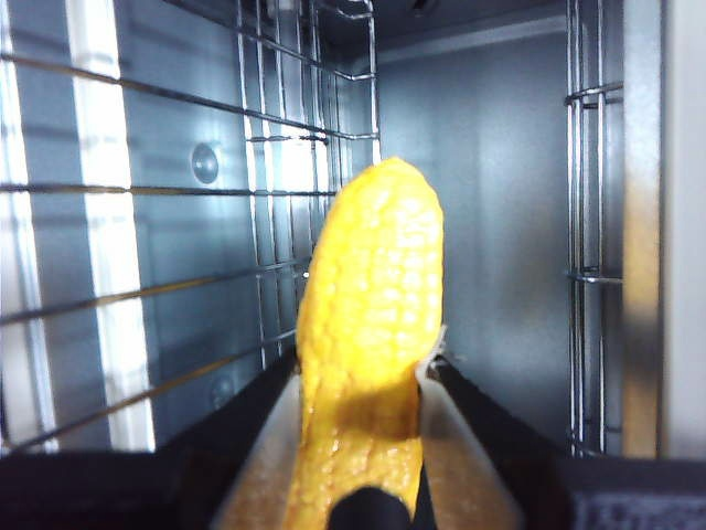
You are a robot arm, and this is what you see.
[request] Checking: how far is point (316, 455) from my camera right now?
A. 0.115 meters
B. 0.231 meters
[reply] A
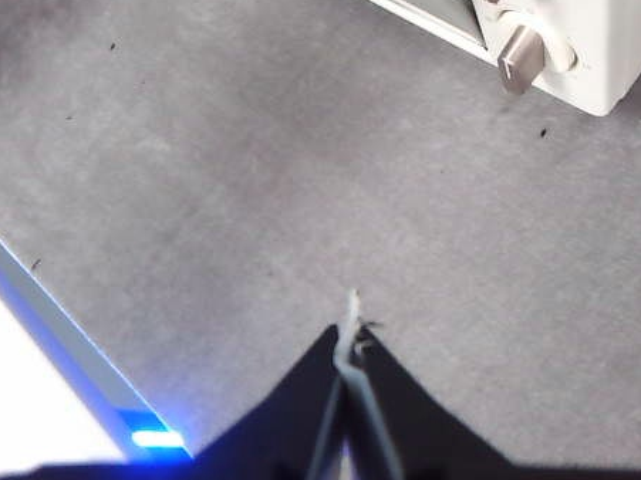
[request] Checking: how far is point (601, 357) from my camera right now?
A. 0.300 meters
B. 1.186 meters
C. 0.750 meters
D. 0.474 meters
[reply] A
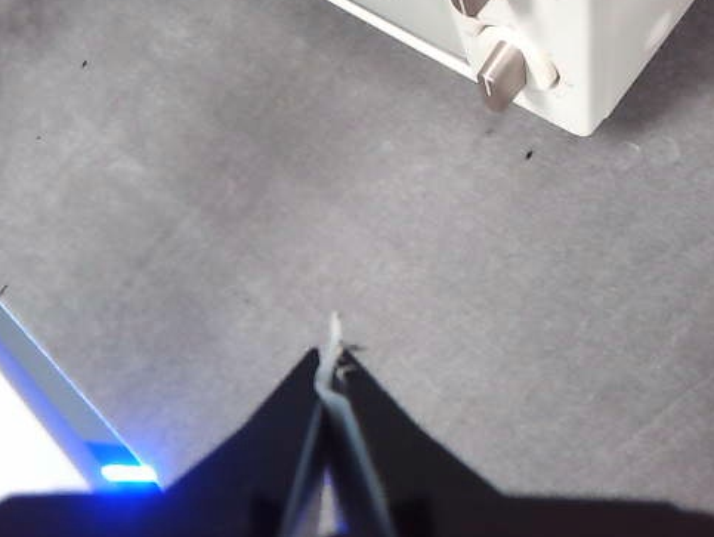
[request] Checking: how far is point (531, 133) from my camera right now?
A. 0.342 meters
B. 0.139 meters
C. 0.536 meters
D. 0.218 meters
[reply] A
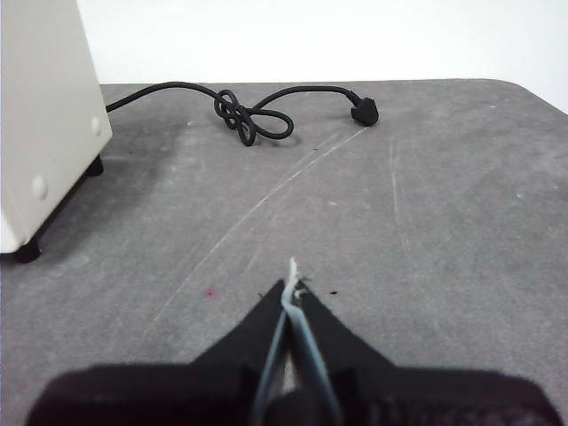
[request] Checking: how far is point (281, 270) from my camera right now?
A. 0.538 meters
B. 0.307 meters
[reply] B
